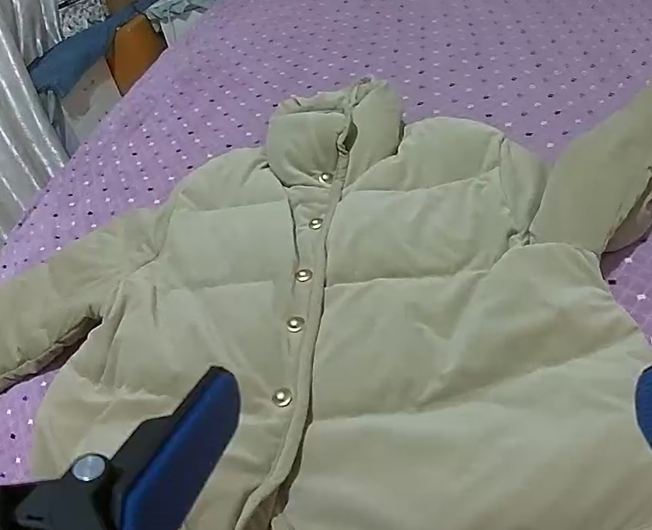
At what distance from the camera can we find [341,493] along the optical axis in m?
0.292

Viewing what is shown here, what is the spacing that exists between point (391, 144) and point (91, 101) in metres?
1.598

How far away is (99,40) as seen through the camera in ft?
5.638

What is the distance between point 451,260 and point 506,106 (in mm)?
358

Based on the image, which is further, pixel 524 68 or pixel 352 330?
pixel 524 68

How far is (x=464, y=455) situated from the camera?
0.282 metres

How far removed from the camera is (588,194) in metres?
0.392

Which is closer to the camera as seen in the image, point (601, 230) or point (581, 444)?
point (581, 444)

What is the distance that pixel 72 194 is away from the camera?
0.779 m

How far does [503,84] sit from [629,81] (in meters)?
0.215

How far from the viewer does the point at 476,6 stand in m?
0.926

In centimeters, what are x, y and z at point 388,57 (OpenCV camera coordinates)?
(10.5, -38.7, 83.6)

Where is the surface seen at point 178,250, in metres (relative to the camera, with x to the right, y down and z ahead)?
(-0.173, -0.014, 0.545)

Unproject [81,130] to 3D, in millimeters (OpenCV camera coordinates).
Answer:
(-964, -476, 1626)

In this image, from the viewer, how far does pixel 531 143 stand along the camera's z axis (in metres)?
0.580

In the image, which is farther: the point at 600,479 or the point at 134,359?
the point at 134,359

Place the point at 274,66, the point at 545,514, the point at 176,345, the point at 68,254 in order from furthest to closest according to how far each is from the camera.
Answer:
the point at 274,66 > the point at 68,254 > the point at 176,345 > the point at 545,514

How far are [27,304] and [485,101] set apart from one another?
0.730 metres

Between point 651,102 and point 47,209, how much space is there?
3.097ft

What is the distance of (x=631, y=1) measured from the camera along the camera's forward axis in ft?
2.744

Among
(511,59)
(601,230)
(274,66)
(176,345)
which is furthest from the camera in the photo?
(274,66)

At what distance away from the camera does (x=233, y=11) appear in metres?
1.279

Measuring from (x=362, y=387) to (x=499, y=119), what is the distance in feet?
1.524
